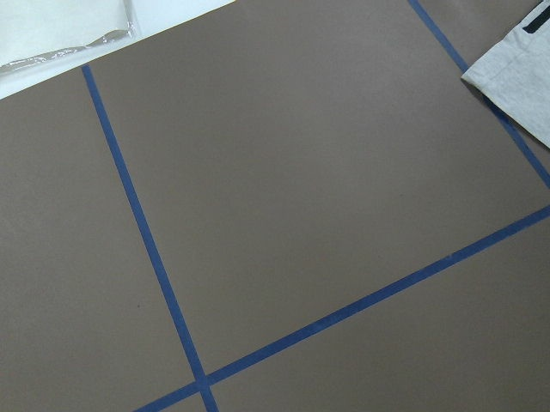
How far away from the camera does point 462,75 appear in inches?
17.90

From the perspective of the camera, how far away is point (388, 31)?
482mm

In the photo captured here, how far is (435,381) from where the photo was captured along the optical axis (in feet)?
1.20

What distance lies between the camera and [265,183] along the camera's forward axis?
1.419 feet

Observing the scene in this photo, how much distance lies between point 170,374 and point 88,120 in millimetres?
301

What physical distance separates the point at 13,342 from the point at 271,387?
26.1cm

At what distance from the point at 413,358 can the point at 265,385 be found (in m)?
0.14

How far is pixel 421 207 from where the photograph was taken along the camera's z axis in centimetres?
41.5

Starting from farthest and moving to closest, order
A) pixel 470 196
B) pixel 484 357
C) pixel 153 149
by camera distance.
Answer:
1. pixel 153 149
2. pixel 470 196
3. pixel 484 357

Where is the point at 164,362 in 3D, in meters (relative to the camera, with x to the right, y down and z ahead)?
(-0.106, 0.148, 0.384)

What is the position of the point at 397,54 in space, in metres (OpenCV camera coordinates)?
(0.144, -0.182, 0.472)

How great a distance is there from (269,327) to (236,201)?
135mm

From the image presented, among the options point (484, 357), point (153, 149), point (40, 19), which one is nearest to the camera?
point (484, 357)

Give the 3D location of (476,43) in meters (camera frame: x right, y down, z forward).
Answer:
(0.237, -0.195, 0.470)

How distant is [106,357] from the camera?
0.39 meters

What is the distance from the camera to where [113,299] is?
404 millimetres

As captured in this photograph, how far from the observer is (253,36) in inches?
19.32

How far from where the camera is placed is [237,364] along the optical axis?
379 mm

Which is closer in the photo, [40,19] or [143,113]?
[143,113]

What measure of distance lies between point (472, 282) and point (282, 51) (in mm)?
333

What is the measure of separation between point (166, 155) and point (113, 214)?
0.280 feet

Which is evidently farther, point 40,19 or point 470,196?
point 40,19

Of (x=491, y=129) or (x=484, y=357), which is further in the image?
(x=491, y=129)
